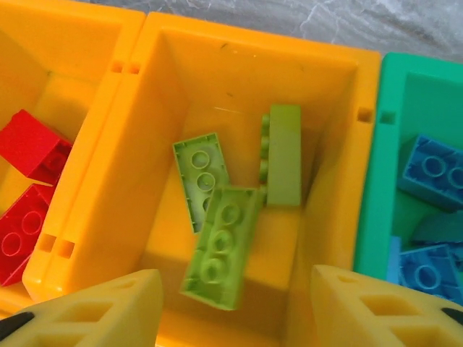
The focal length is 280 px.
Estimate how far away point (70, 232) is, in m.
0.12
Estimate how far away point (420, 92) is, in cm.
13.8
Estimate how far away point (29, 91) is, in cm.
21.2
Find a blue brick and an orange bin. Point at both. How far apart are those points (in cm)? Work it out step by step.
Blue brick: at (431, 164), depth ~ 17.4 cm
Orange bin: at (197, 77), depth ~ 17.5 cm
Difference in the image plane ~ 15.5 cm
Depth difference = 17.5 - 17.4 = 0.1 cm
Straight-line distance = sqrt(difference in the image plane**2 + depth difference**2) = sqrt(15.5**2 + 0.1**2) = 15.5 cm
